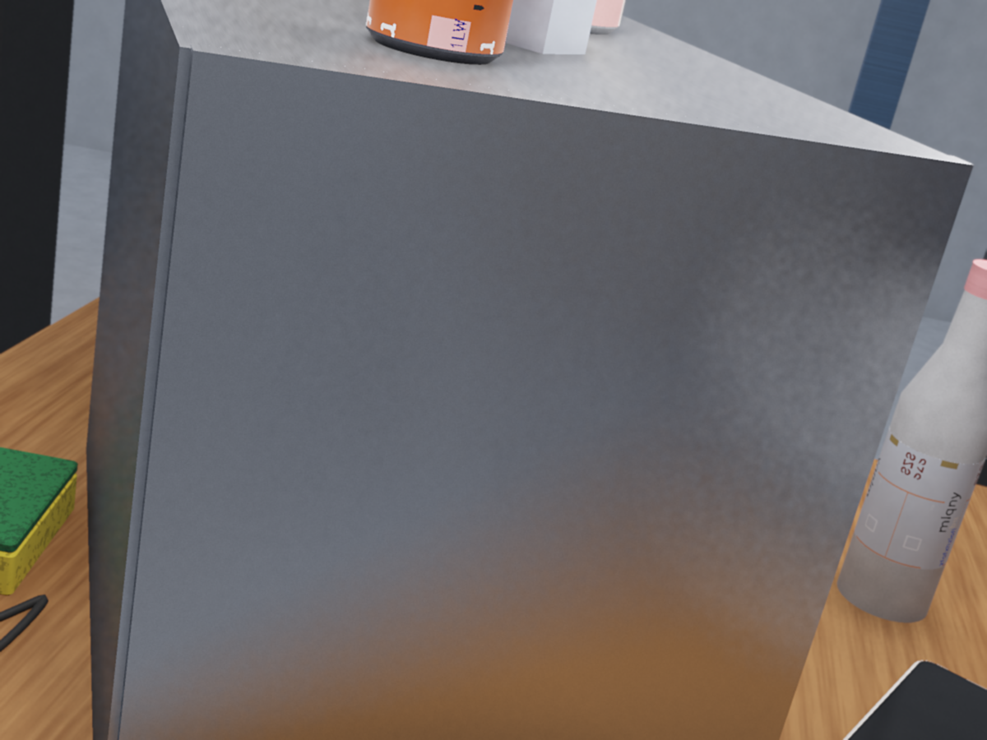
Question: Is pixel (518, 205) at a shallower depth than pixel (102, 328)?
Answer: Yes

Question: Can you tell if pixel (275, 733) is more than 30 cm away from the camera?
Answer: Yes

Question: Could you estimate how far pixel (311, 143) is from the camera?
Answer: About 40.9 cm

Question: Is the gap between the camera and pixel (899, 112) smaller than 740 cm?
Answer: Yes

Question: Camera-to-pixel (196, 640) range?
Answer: About 47.2 cm

